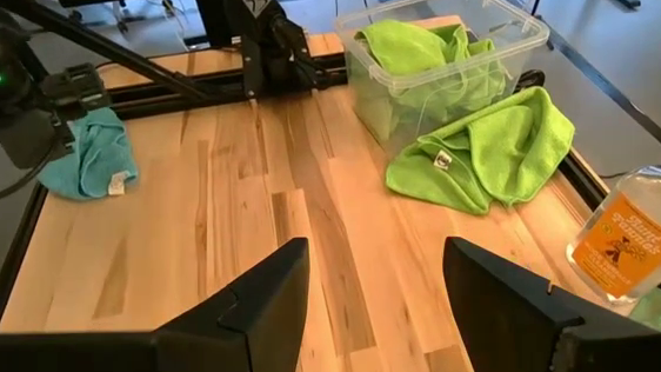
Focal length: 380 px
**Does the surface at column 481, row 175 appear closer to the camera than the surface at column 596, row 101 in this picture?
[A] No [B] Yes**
B

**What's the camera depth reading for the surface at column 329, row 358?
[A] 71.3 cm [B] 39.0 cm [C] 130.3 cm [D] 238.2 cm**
B

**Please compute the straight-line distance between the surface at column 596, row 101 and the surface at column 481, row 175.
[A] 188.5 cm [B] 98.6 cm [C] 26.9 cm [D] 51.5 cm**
A

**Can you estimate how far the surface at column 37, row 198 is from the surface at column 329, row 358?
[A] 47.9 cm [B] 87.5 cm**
A

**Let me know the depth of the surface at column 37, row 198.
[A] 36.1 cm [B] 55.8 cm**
B

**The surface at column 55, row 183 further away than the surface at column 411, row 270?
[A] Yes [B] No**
A

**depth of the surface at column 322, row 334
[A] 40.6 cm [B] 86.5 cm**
A

